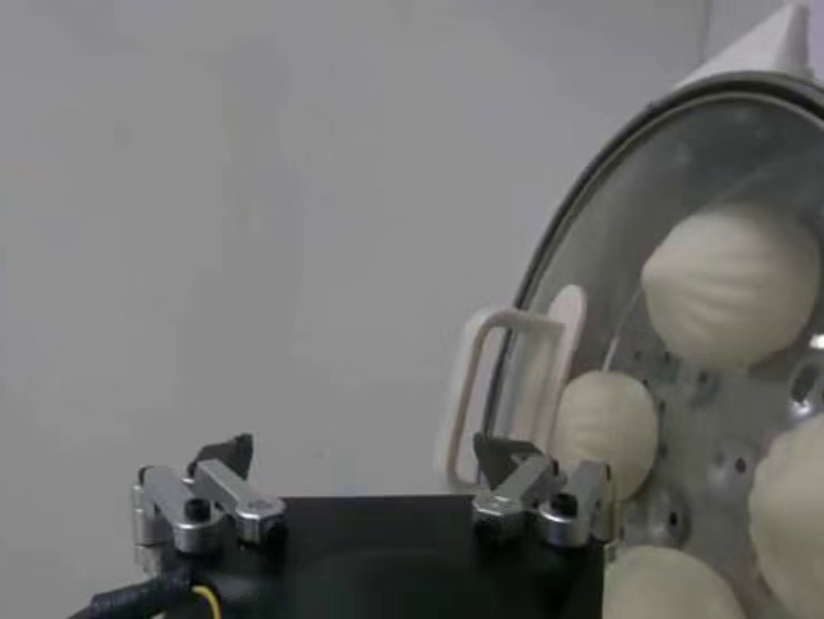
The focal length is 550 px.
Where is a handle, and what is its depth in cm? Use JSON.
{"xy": [555, 327], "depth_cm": 34.5}
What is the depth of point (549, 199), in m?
0.606
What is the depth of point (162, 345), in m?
0.573
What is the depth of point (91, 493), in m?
0.558
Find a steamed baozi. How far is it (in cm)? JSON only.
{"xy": [730, 271], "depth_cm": 23.3}
